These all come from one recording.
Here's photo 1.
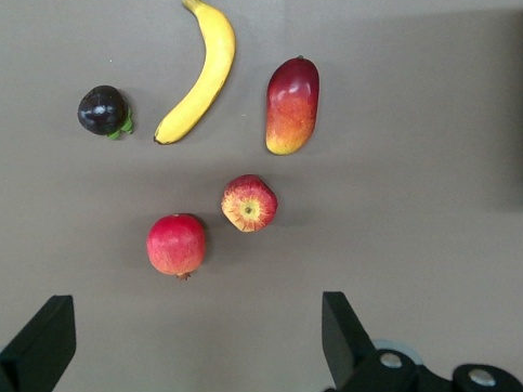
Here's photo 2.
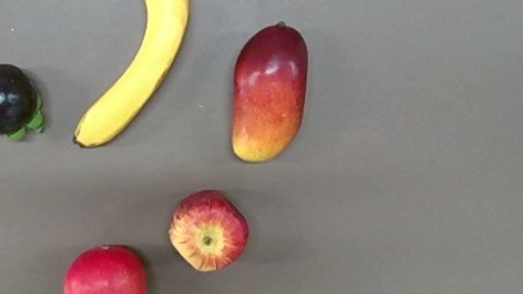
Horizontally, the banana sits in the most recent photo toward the left.
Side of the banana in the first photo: left.
